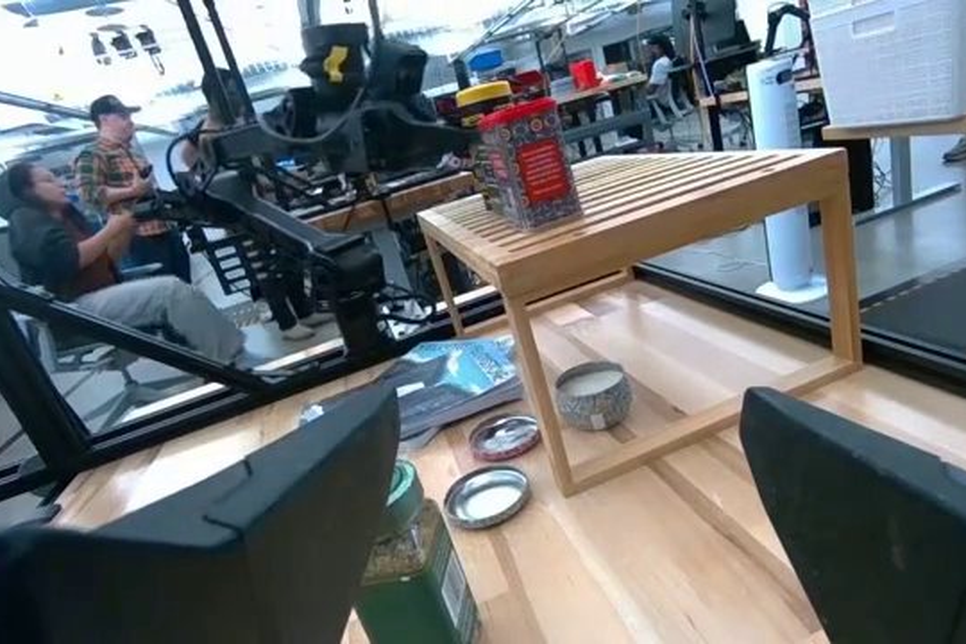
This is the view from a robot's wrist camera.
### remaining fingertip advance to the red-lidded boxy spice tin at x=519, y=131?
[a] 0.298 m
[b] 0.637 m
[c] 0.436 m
[a] 0.298 m

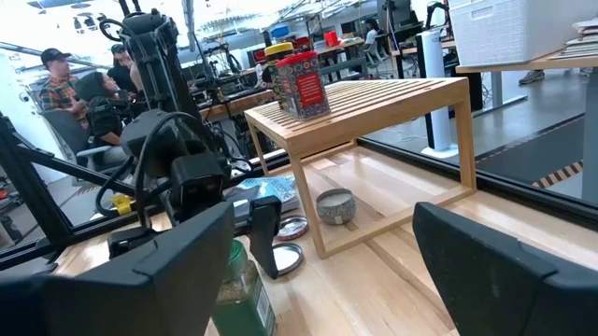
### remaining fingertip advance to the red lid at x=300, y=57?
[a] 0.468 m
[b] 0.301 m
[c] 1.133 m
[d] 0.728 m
[b] 0.301 m

